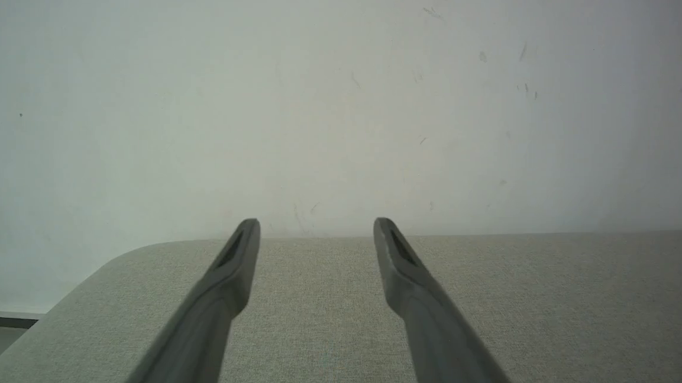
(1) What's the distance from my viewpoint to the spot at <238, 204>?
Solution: 22.2 in
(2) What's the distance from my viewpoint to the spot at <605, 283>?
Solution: 12.3 in
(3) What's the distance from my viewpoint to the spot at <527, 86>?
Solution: 18.4 in
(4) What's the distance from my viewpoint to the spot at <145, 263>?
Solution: 16.3 in
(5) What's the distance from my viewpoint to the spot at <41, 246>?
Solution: 23.4 in
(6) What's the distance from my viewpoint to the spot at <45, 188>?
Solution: 21.1 in
